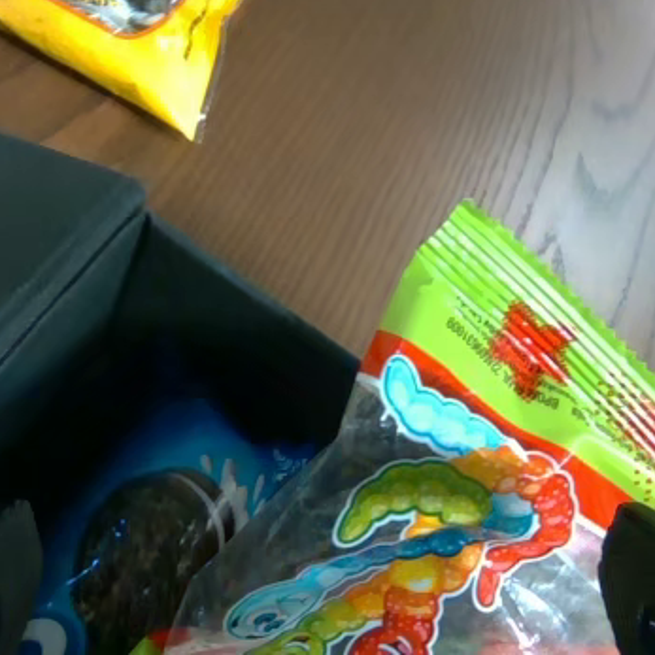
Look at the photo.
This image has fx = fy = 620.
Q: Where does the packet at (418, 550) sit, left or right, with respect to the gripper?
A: Right.
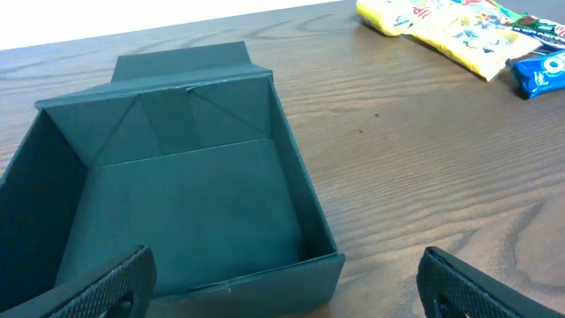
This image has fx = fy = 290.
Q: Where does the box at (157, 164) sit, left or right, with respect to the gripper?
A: Left.
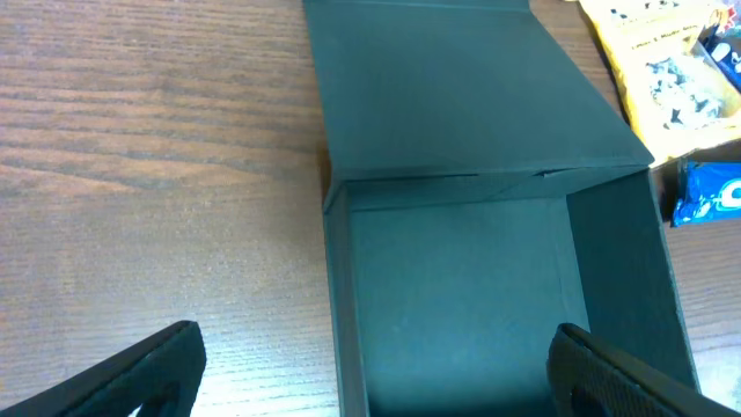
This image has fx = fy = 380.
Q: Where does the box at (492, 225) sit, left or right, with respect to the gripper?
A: Right.
